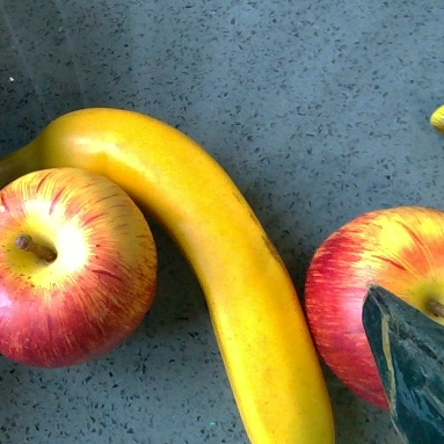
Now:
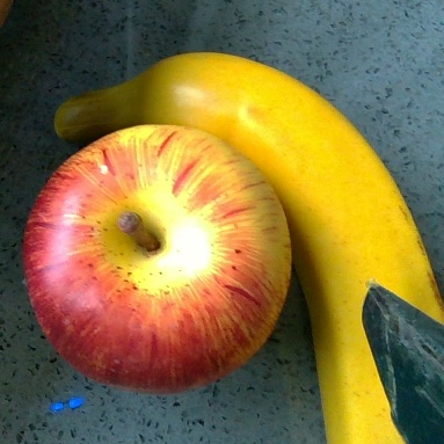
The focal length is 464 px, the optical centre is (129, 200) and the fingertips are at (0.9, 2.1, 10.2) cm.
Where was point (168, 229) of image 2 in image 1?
[55, 241]
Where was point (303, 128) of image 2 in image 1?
[153, 150]
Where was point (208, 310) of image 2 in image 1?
[82, 289]
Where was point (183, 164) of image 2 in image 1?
[54, 193]
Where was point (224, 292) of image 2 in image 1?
[92, 275]
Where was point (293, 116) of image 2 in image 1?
[146, 143]
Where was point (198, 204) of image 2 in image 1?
[67, 219]
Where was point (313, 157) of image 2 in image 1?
[164, 169]
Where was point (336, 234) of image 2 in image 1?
[191, 222]
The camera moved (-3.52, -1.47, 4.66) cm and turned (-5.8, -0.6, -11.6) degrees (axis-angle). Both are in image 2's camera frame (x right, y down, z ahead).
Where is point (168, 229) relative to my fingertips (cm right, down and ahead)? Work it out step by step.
In image 1: (55, 241)
Lens distortion: small
With the camera's turn undone = (55, 241) rotated by (5.8, 0.6, 11.6) degrees = (58, 179)
Parallax in x = 58 − 168 = -110 px
Pixels from centre = 58 − 129 = -71 px
Depth = (focal length × move right − pixels from centre × move ahead) / parallax = (464 × (-3.52) − (-71) × 4.66) / (-110) = (-1633.28 − (-330.86)) / (-110) = -1302.42 / (-110) = 11.8 cm
Right of the camera = (x − centre x) × depth / focal length = (168 − 129) × 11.8 / 464 = 1.0 cm
Down from the camera = (y − centre y) × depth / focal length = (229 − 200) × 11.8 / 464 = 0.7 cm
Offset = (right, down, depth) − fingertips = (1.0, 0.7, 11.8) − (0.9, 2.1, 10.2) = (0.1, -1.4, 1.6) cm
Between the fingers? no
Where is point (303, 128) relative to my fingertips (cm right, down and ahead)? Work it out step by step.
In image 1: (153, 150)
Lens distortion: small
With the camera's turn undone = (153, 150) rotated by (5.8, 0.6, 11.6) degrees = (173, 109)
Parallax in x = 173 − 303 = -130 px
Pixels from centre = 173 − 129 = 44 px
Depth = (focal length × move right − pixels from centre × move ahead) / parallax = (464 × (-3.52) − 44 × 4.66) / (-130) = (-1633.28 − 205.04) / (-130) = -1838.32 / (-130) = 14.1 cm
Right of the camera = (x − centre x) × depth / focal length = (303 − 129) × 14.1 / 464 = 5.3 cm
Down from the camera = (y − centre y) × depth / focal length = (128 − 200) × 14.1 / 464 = -2.2 cm
Offset = (right, down, depth) − fingertips = (5.3, -2.2, 14.1) − (0.9, 2.1, 10.2) = (4.4, -4.3, 3.9) cm
Between the fingers? no
